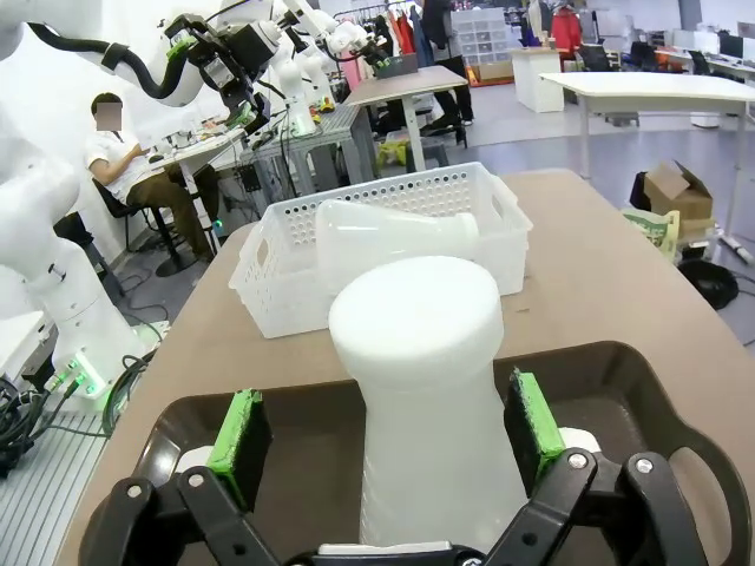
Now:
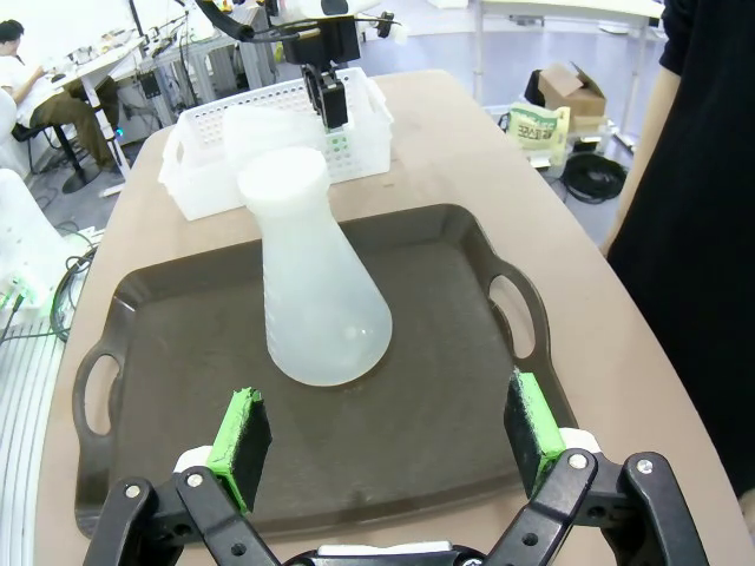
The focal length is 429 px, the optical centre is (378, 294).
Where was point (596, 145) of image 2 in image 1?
[704, 250]
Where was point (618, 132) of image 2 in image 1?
[723, 234]
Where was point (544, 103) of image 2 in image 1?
[650, 207]
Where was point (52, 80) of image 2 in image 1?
[150, 160]
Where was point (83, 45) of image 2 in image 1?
[182, 129]
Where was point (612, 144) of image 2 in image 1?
[718, 248]
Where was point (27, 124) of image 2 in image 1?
[124, 201]
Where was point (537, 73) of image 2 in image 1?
[642, 175]
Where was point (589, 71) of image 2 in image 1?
[693, 169]
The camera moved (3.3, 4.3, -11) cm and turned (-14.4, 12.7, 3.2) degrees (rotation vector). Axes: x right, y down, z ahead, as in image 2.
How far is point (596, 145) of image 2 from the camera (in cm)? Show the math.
Same point in image 1: (704, 250)
Lens distortion: too large to triangulate
Depth by eye ≈ 204.0 cm
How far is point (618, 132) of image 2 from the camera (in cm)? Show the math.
Same point in image 1: (723, 234)
Lens distortion: too large to triangulate
Depth by eye ≈ 222.2 cm
